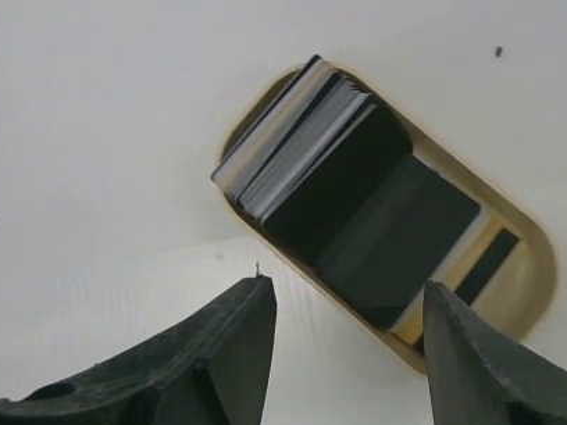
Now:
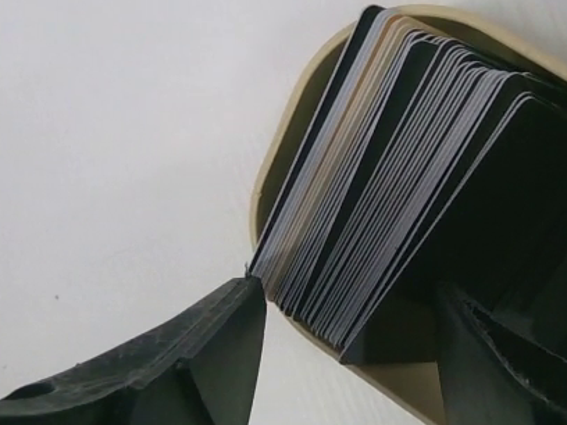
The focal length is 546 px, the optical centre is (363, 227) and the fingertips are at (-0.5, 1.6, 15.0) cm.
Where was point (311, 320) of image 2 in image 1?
[245, 203]
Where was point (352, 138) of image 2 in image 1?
[293, 111]
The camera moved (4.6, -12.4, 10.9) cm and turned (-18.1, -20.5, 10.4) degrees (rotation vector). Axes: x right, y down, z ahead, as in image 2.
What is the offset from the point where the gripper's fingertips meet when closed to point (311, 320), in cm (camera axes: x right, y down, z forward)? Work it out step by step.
Match in image 1: (245, 203)
Lens distortion: small
Corrected for the turn = (245, 203) rotated by (18.1, 20.5, -10.4) degrees = (423, 27)
Shift in y = 27 - 320 = -293 px
Pixels from centre = 27 - 227 = -200 px
Depth = (focal length · move down - pixels from centre · move ahead) / shift = (546 · (-12.4) - (-200) · 10.9) / (-293) = (-6770.4 - (-2180)) / (-293) = -4590.4 / (-293) = 15.7 cm
Right of the camera = (x - centre x) · depth / focal length = (311 - 363) · 15.7 / 546 = -1.5 cm
Down from the camera = (y - centre y) · depth / focal length = (320 - 227) · 15.7 / 546 = 2.7 cm
From the fingertips = (right, down, depth) - fingertips = (-1.5, 2.7, 15.7) - (-0.5, 1.6, 15.0) = (-1.0, 1.1, 0.7) cm
Would the fingertips close on that exact spot? maybe
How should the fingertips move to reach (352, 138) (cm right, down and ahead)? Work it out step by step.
Match in image 1: (293, 111)
Lens distortion: small
Corrected for the turn = (293, 111) rotated by (18.1, 20.5, -10.4) degrees = (455, -95)
Shift in y = -95 - 138 = -233 px
Pixels from centre = -95 - 227 = -322 px
Depth = (focal length · move down - pixels from centre · move ahead) / shift = (546 · (-12.4) - (-322) · 10.9) / (-233) = (-6770.4 - (-3509.8)) / (-233) = -3260.6 / (-233) = 14.0 cm
Right of the camera = (x - centre x) · depth / focal length = (352 - 363) · 14.0 / 546 = -0.3 cm
Down from the camera = (y - centre y) · depth / focal length = (138 - 227) · 14.0 / 546 = -2.3 cm
From the fingertips = (right, down, depth) - fingertips = (-0.3, -2.3, 14.0) - (-0.5, 1.6, 15.0) = (0.2, -3.9, -1.0) cm
Would the fingertips close on that exact spot? no
